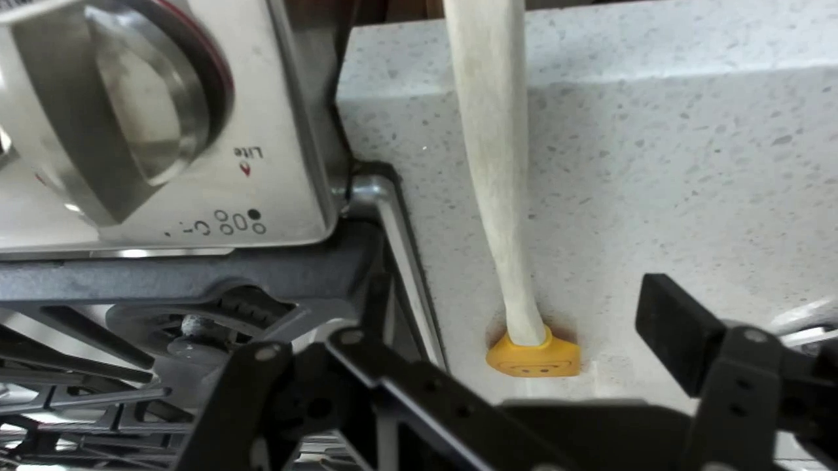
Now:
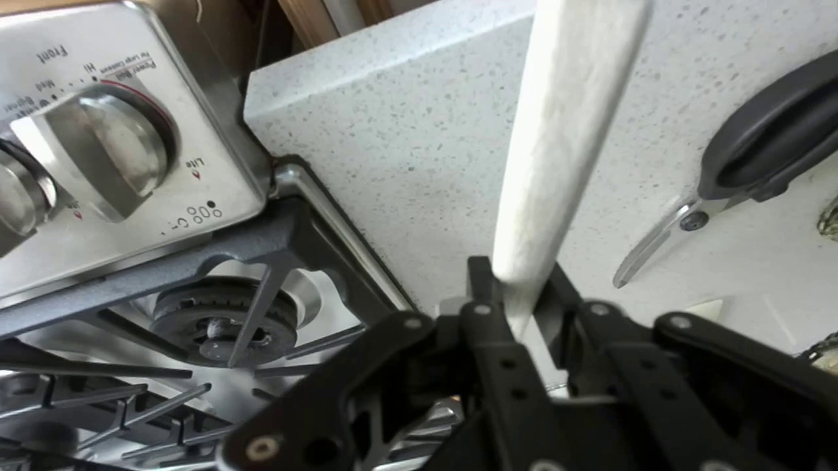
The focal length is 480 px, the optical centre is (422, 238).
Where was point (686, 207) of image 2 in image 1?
[819, 329]
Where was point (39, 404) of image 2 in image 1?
out of view
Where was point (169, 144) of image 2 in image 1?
[216, 114]
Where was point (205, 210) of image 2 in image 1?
[241, 220]
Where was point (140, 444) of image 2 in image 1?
[65, 419]
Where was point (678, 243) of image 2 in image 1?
hidden
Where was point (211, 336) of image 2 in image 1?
[186, 333]
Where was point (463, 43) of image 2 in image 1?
[712, 78]
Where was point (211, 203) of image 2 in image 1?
[254, 212]
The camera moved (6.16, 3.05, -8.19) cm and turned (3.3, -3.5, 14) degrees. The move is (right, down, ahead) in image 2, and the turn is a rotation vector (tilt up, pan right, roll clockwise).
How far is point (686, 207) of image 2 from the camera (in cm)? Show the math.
Same point in image 1: (819, 329)
Lens distortion: small
Corrected for the turn = (819, 329) rotated by (-3.3, 3.5, -14) degrees = (889, 254)
Parallax in x = 889 - 686 = 203 px
Pixels from centre = 889 - 422 = 467 px
Depth = (focal length · move right - pixels from centre · move ahead) / parallax = (480 · 6.16 - 467 · (-8.19)) / 203 = (2956.8 - (-3824.73)) / 203 = 6781.53 / 203 = 33.4 cm
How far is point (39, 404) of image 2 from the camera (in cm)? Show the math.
Same point in image 1: out of view, so can't triangulate
Depth by eye ≈ 37.6 cm
